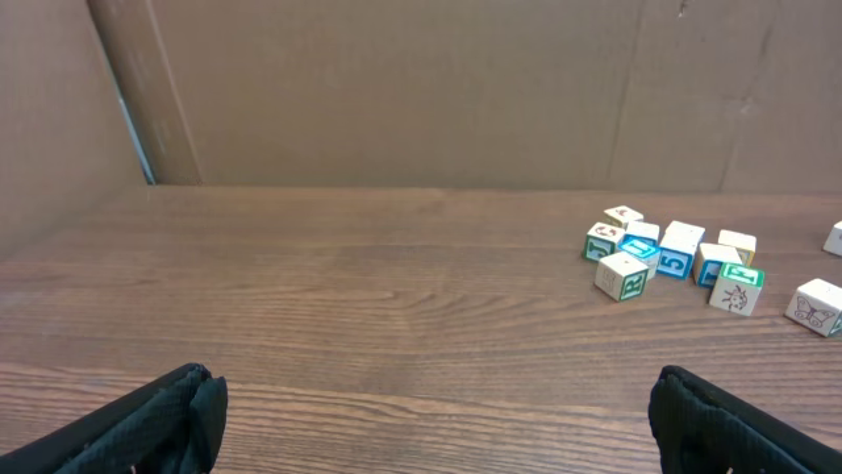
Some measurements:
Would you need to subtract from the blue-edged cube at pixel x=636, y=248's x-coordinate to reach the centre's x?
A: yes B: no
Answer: A
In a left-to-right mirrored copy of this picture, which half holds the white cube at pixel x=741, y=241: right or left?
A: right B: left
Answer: B
